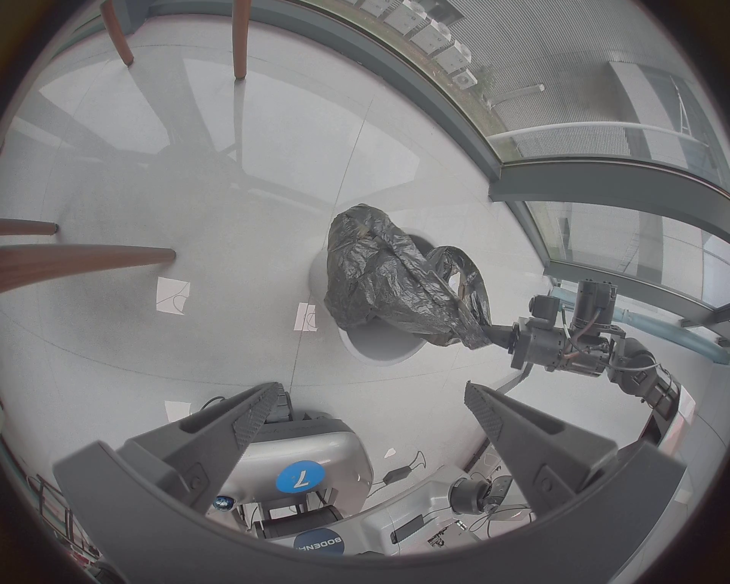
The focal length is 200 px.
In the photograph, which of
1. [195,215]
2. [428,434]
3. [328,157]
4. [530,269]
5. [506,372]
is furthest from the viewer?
[506,372]

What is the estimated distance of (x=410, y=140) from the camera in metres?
0.50

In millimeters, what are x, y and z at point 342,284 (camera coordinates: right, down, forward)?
(-25, -8, 219)

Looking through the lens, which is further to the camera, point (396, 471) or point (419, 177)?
point (396, 471)

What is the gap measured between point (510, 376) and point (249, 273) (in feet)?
8.46

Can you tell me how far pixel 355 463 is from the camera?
0.39 m

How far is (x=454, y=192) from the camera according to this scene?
25.17 inches

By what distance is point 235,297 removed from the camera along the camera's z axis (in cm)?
38.6

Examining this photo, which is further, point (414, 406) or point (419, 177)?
point (414, 406)

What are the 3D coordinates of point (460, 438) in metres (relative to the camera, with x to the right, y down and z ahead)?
(0.901, 1.374, 1.479)

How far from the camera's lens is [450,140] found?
1.884ft

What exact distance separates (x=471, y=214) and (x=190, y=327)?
98.6 centimetres

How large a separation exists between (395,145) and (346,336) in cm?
53.5

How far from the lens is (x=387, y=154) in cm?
47.6

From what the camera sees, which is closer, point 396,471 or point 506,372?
point 396,471

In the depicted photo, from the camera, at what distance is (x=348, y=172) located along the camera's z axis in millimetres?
441

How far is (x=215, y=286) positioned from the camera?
35.8 centimetres

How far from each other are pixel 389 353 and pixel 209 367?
16.51 inches

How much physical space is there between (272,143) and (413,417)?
1170 millimetres

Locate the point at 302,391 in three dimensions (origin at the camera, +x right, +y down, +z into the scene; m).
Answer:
(-0.179, 0.289, 0.523)

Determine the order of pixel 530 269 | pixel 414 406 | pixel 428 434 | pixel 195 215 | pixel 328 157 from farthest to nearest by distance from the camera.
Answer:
pixel 530 269
pixel 428 434
pixel 414 406
pixel 328 157
pixel 195 215

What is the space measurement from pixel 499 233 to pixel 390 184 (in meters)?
0.73

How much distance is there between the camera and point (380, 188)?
49.4cm
